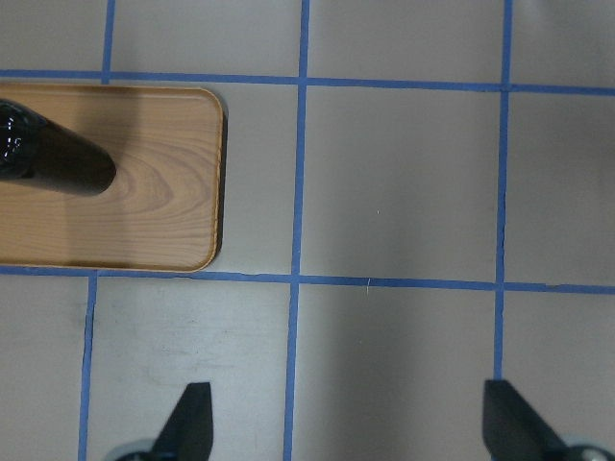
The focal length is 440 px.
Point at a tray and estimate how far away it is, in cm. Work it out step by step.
Location: (154, 221)
Endpoints: (108, 267), (113, 85)
Size in the image = √((113 - 108)² + (267 - 85)²) = 182 px
True size ≈ 22.0 cm
Depth = focal length · true size / size in the image = 440 · 22.0 / 182 = 53.2 cm
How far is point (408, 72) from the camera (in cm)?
53.8
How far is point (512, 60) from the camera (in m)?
0.54
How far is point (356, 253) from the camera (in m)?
0.53
